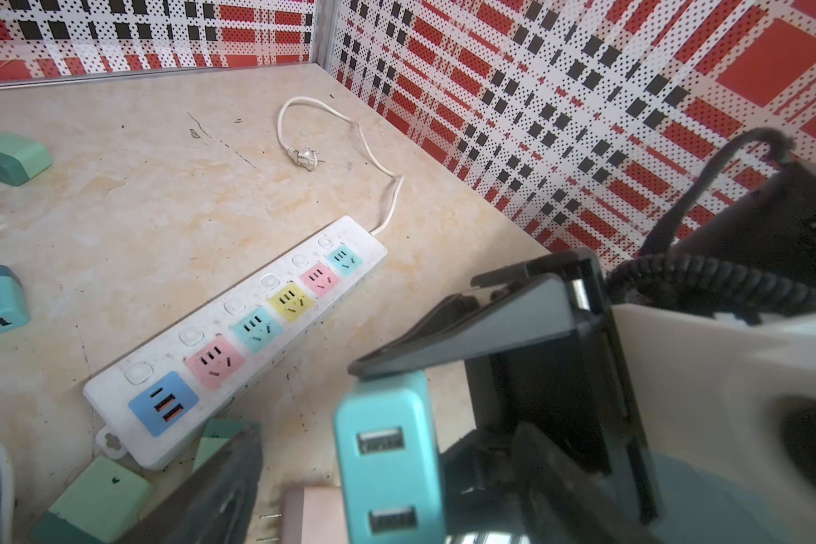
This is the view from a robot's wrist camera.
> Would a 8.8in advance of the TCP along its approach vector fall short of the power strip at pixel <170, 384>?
Nope
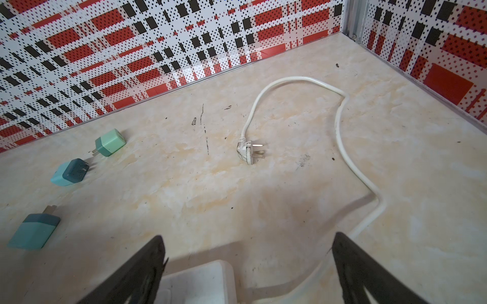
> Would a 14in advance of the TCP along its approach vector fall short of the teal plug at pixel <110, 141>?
Nope
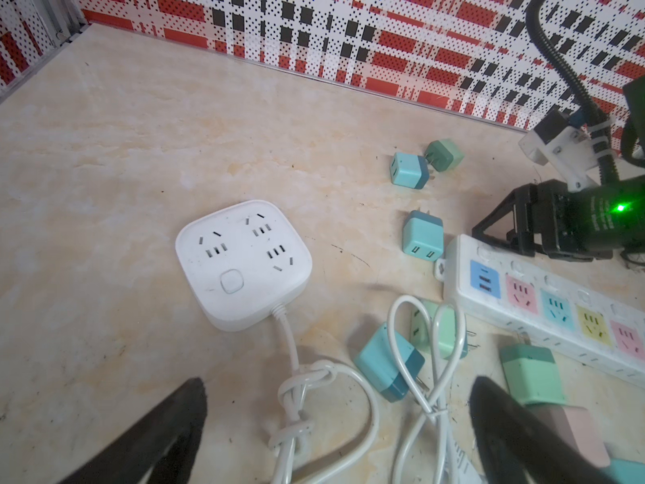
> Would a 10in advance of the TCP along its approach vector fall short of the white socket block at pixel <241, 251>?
Nope
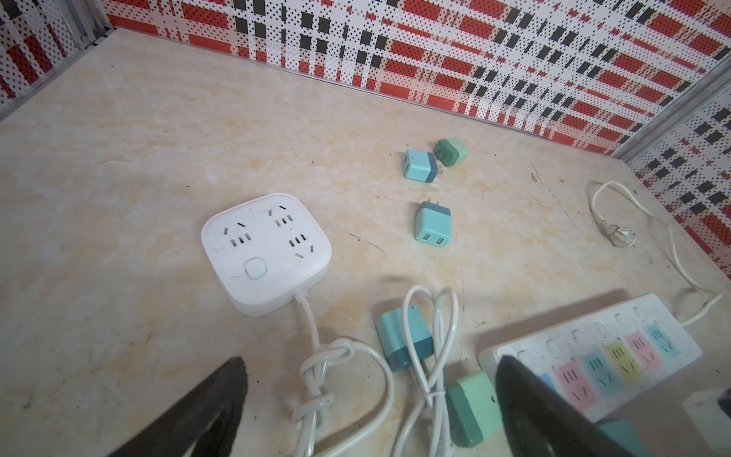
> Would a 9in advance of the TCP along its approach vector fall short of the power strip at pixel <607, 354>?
Nope
